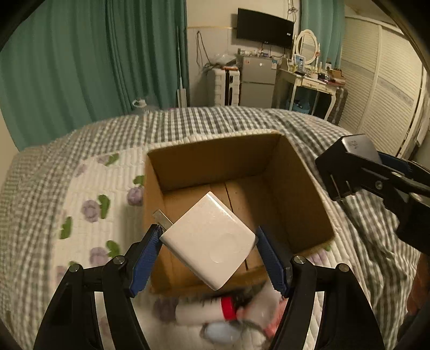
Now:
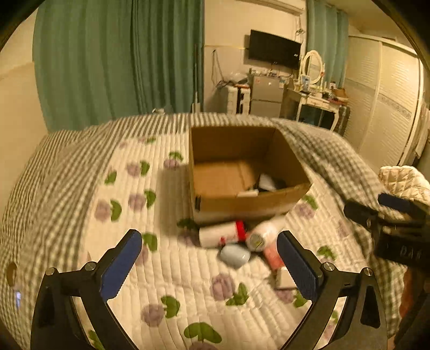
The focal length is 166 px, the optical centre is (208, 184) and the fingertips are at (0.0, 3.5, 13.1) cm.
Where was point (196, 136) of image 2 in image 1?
[159, 160]
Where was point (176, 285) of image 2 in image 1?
out of view
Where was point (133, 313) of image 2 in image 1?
out of view
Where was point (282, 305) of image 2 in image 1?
out of view
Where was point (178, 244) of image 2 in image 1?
[153, 320]
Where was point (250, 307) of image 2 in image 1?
out of view
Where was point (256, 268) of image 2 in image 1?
[248, 337]
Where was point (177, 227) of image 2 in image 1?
[150, 295]
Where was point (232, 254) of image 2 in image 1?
[218, 336]
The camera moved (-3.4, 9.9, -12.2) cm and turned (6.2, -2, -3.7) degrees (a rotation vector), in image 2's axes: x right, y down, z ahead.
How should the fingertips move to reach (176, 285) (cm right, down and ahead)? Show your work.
In image 1: out of view, so can't triangulate
Depth ≈ 22.1 cm
Right of the camera ≈ -5.0 cm
Down from the camera ≈ 15.8 cm
From the fingertips = (right, down, depth) - fingertips = (-5.0, 15.8, 22.1) - (0.0, 3.5, 13.1) = (-5.0, 12.3, 9.0) cm
Between the fingers? no
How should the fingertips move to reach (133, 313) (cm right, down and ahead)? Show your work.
In image 1: out of view, so can't triangulate
Depth ≈ 17.4 cm
Right of the camera ≈ -11.4 cm
Down from the camera ≈ 19.6 cm
From the fingertips = (right, down, depth) - fingertips = (-11.4, 19.6, 17.4) - (0.0, 3.5, 13.1) = (-11.4, 16.1, 4.3) cm
Between the fingers? no
